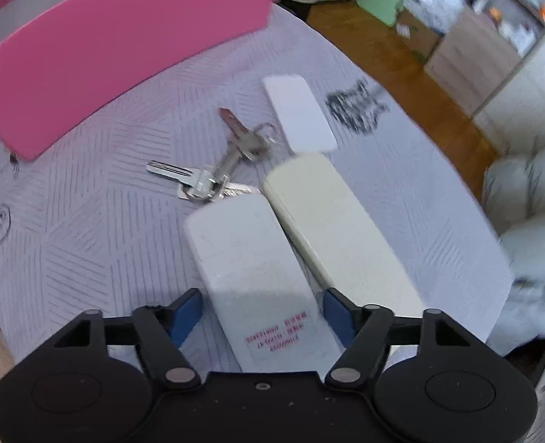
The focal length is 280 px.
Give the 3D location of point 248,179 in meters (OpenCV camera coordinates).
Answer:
(-0.018, -0.032, 0.208)

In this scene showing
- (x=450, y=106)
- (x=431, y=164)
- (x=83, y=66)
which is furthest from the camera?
(x=450, y=106)

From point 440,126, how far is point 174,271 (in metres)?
1.63

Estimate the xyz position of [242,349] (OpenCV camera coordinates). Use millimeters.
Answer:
(-17, 71, 145)

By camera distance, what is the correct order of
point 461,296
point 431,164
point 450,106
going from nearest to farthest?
1. point 461,296
2. point 431,164
3. point 450,106

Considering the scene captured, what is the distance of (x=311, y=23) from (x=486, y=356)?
196.9 centimetres

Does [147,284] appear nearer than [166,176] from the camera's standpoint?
Yes

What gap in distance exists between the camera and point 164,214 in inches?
7.50

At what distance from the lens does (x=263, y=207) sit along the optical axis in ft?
0.57

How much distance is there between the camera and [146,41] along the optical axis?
17.0 centimetres

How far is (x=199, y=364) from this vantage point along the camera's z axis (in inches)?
6.26

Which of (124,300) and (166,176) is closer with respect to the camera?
(124,300)

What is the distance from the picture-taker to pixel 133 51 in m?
0.17

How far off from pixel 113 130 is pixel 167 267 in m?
0.13

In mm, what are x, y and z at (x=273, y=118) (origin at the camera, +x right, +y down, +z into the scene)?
(2, -89, 232)

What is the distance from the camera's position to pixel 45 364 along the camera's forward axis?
0.151ft

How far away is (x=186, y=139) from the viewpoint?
214 mm

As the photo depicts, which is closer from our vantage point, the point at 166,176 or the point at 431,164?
the point at 166,176

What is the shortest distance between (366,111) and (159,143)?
195 mm

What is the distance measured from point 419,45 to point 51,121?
2127 mm

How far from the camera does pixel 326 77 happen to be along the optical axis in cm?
26.1

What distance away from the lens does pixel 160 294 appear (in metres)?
0.17

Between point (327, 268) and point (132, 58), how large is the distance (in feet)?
0.70
